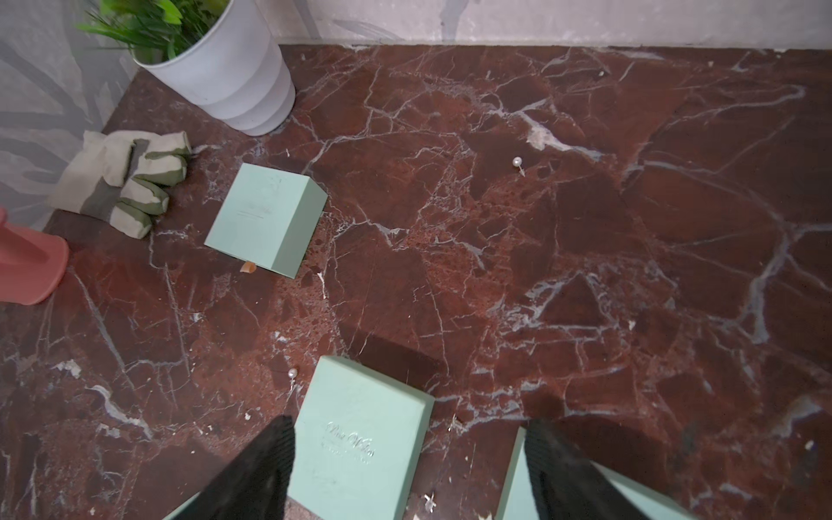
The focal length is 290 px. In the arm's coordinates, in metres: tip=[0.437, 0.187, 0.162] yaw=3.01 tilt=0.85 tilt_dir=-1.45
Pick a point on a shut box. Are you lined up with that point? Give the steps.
Shut box: pixel (360, 432)
Where the gripper would land if lowered straight down: (460, 399)
Gap right in the picture ≈ -0.068 m
Gap up in the picture ≈ -0.020 m
Picture right, in the arm's axes = (cos(yaw), sin(yaw)) = (cos(3.01), sin(3.01)) = (-0.991, 0.131)
Picture up, in the arm's axes = (-sin(yaw), cos(yaw)) = (-0.131, -0.991)
Move = gap right × picture right + gap up × picture up = -0.068 × (-0.991, 0.131) + (-0.020) × (-0.131, -0.991) = (0.070, 0.011) m
Goal = tip + move = (0.437, 0.187) + (0.070, 0.011) = (0.507, 0.198) m
Length of the move = √(0.070² + 0.011²) = 0.071 m
Lined up (within 0.02 m)? 0.071 ≥ 0.02, so no
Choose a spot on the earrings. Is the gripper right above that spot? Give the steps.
Earrings: pixel (517, 161)
Where the gripper would land if lowered straight down: (460, 399)
Gap right in the picture ≈ 0.063 m
Gap up in the picture ≈ 0.187 m
Picture right, in the arm's axes = (cos(yaw), sin(yaw)) = (cos(3.01), sin(3.01)) = (-0.991, 0.131)
Picture up, in the arm's axes = (-sin(yaw), cos(yaw)) = (-0.131, -0.991)
Move = gap right × picture right + gap up × picture up = 0.063 × (-0.991, 0.131) + 0.187 × (-0.131, -0.991) = (-0.087, -0.177) m
Goal = tip + move = (0.437, 0.187) + (-0.087, -0.177) = (0.350, 0.010) m
Length of the move = √((-0.087)² + (-0.177)²) = 0.197 m
Lined up (within 0.02 m)? 0.197 ≥ 0.02, so no
